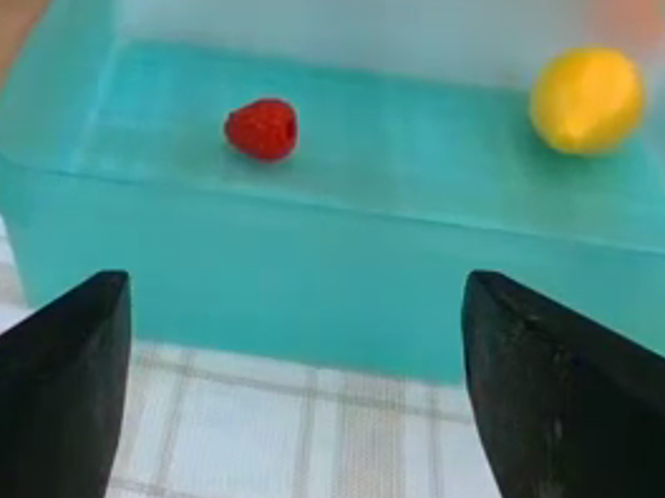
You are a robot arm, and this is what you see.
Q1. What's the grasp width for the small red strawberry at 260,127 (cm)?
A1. About 2.8 cm.

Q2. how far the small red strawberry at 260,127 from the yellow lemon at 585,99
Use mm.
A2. It comes to 127 mm.

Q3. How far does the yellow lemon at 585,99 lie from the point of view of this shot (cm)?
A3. Looks like 31.4 cm.

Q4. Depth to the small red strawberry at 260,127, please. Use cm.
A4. Around 30.5 cm.

